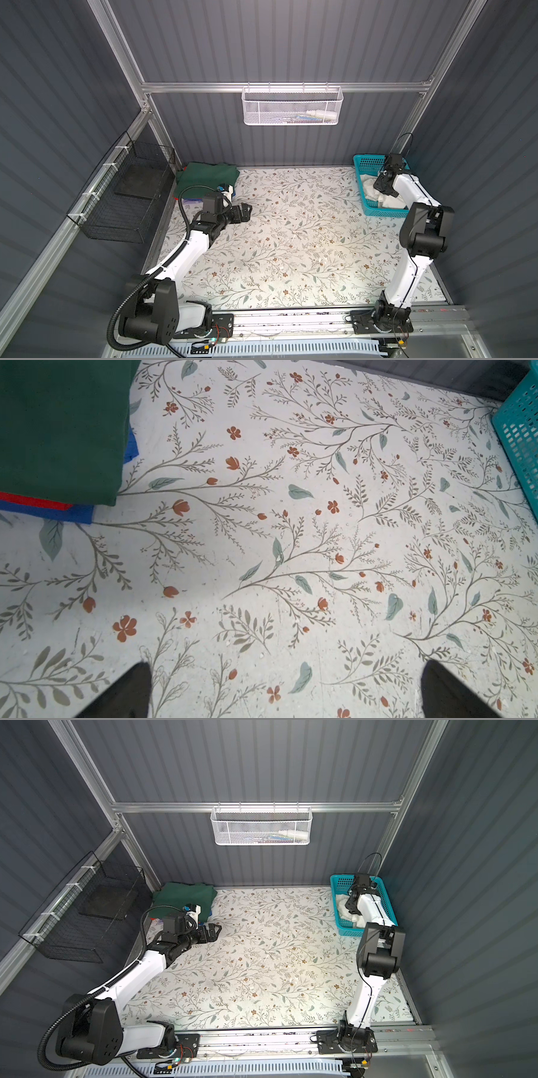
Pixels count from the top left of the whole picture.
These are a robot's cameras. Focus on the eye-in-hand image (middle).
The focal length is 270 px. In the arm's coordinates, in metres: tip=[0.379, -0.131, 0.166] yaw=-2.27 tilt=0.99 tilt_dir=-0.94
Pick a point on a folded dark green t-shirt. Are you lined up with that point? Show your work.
Folded dark green t-shirt: pixel (9, 384)
Going straight down, the gripper lands at: (218, 676)
Gap right in the image ≈ -0.173 m
Gap up in the image ≈ 0.171 m
Image right, in the arm's axes = (cos(yaw), sin(yaw)) = (cos(-2.27), sin(-2.27)) = (-0.644, -0.765)
Image up, in the arm's axes = (-sin(yaw), cos(yaw)) = (0.765, -0.644)
Move = gap right · image right + gap up · image up = -0.173 · (-0.644, -0.765) + 0.171 · (0.765, -0.644) = (0.242, 0.022) m
Goal = tip + move = (0.379, -0.131) + (0.242, 0.022) = (0.621, -0.109) m
Distance to move = √(0.242² + 0.022²) = 0.243 m
Lined up (within 0.02 m)? 0.243 ≥ 0.02, so no
